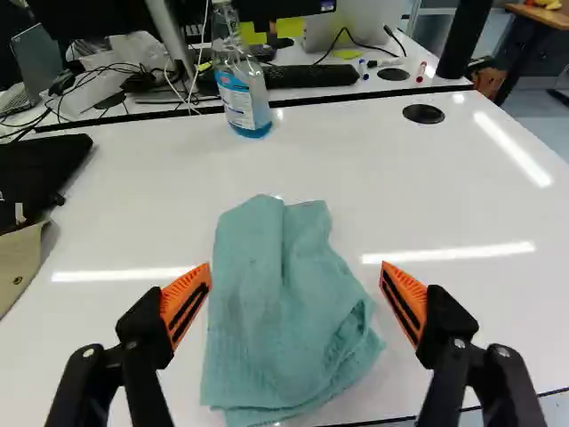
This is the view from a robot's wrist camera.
Question: Please tell me the depth of the surface at (338, 39) as seen from the camera.
Answer: 0.723 metres.

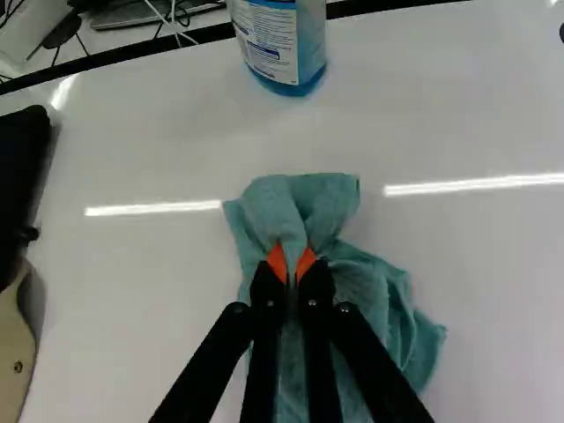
Question: Please tell me the depth of the towel at (322, 207) as seen from the camera.
Answer: 0.158 metres.

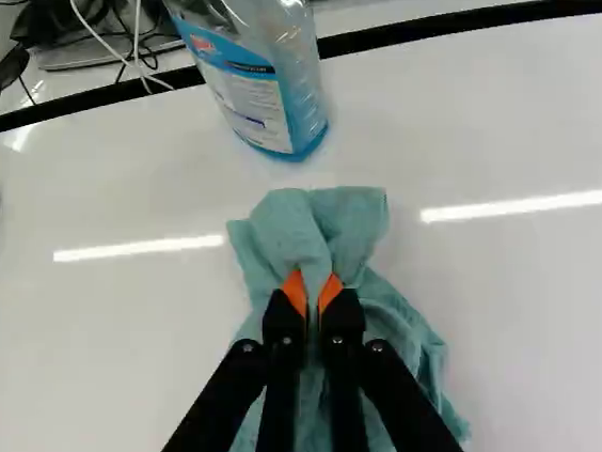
Question: Please tell me the depth of the surface at (580, 244) as seen from the camera.
Answer: 0.188 metres.

